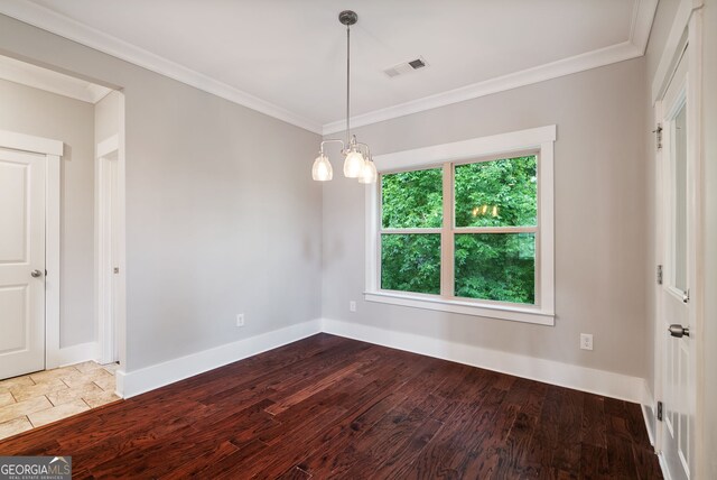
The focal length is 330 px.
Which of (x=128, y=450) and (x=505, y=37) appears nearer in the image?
(x=128, y=450)

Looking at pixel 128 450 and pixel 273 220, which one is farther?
pixel 273 220

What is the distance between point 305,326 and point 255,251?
1209 mm

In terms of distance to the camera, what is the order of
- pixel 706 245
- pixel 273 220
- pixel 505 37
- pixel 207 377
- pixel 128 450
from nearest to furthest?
pixel 706 245 → pixel 128 450 → pixel 505 37 → pixel 207 377 → pixel 273 220

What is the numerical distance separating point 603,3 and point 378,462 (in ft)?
10.2

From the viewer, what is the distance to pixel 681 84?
1507mm

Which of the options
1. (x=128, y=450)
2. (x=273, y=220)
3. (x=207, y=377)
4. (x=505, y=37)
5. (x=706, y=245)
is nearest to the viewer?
(x=706, y=245)

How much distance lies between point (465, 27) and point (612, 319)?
2.46 metres

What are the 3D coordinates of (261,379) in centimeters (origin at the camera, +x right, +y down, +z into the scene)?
(-87, 125, 293)

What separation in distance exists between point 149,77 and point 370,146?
2.26m

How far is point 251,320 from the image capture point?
3510mm

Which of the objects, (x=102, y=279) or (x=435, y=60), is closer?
(x=435, y=60)

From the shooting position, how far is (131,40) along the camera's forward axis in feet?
8.05

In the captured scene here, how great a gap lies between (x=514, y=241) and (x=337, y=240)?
2.08 meters

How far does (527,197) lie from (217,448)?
3.12 metres

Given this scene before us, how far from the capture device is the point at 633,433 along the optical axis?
2.09m

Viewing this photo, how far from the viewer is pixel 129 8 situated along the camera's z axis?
2.12 metres

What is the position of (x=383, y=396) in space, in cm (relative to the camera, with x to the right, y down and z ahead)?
(20, 126, 262)

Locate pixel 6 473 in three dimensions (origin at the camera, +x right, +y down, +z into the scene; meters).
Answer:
(-1.86, 1.23, 1.72)

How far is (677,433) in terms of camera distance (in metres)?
1.54

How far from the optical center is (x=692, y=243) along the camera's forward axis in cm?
121

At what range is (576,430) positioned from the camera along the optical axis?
2139mm

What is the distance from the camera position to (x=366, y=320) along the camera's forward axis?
396 centimetres
